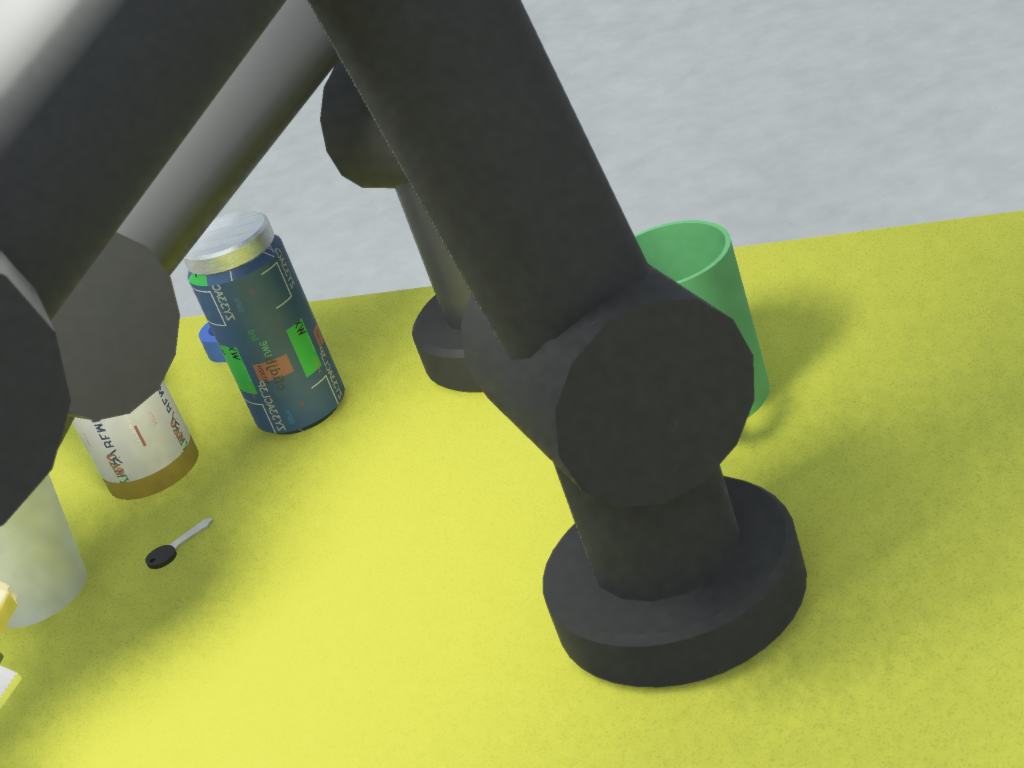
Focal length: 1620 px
Question: Okay, how far behind the jar at 264,323 does the spot at 935,74 sit (centimetres)? Just the number.
Answer: 170.1

Question: Depth comparison between the spot at 925,493 and the key at 170,551: which is farther?
Answer: key at 170,551

Question: What depth does the camera see the spot at 159,407 at (centimetres)? Just the number.
Answer: 108.9

Question: between the spot at 306,462 and the spot at 1001,110 which is further from camera
Answer: spot at 1001,110

Question: How long would a straight line from the jar at 264,323 to the spot at 159,407 be (centimetres)? Just the number.
Answer: 9.6

Question: how far away is the spot at 322,169 from the camera in this shot
Answer in centimetres. Just the number.
Answer: 326.8

Question: How far is the spot at 423,279 from where the picture was taken (centimetres)? Just the number.
Answer: 270.6

Question: What distance separates the key at 170,551 from the spot at 1001,110 (centimetres)? Just the number.
Answer: 192.1

